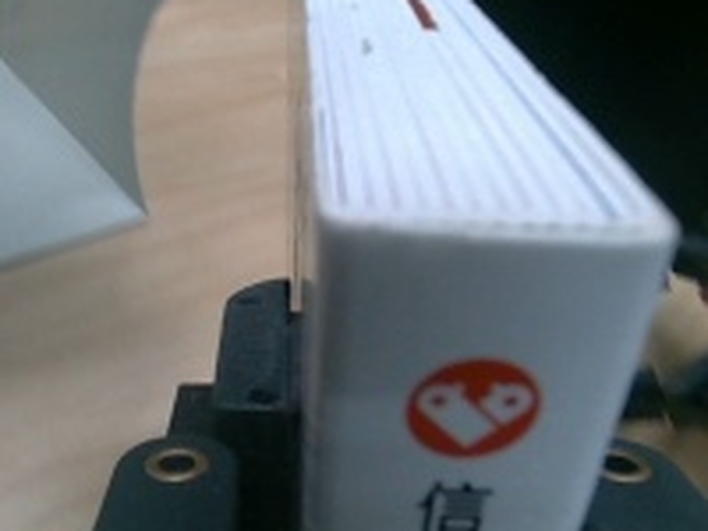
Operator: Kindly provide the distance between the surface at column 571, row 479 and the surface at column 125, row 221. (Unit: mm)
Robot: 280 mm.
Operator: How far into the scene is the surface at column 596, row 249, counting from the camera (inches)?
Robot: 1.8 in.
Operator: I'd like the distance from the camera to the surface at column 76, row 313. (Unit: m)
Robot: 0.269 m.
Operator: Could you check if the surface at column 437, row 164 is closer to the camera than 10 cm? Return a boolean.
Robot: True
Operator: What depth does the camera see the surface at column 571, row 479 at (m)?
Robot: 0.056 m.
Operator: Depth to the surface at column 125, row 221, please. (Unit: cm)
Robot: 31.1 cm.
